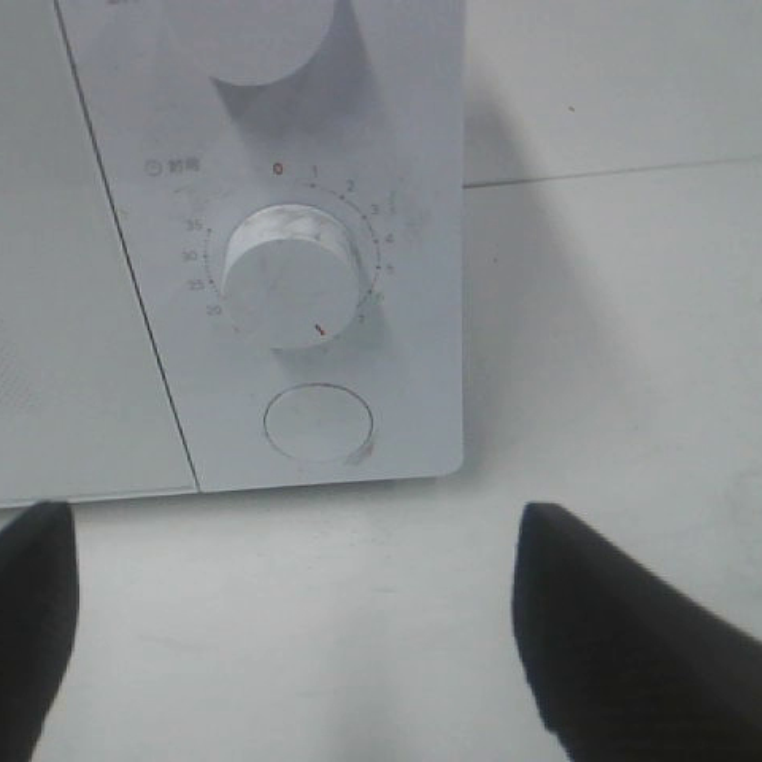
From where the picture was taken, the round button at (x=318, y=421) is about 10.2 in away.
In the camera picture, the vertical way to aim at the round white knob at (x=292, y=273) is up.
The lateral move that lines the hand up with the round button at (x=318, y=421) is 0.4 in to the right.
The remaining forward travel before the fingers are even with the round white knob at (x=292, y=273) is 3.9 in.
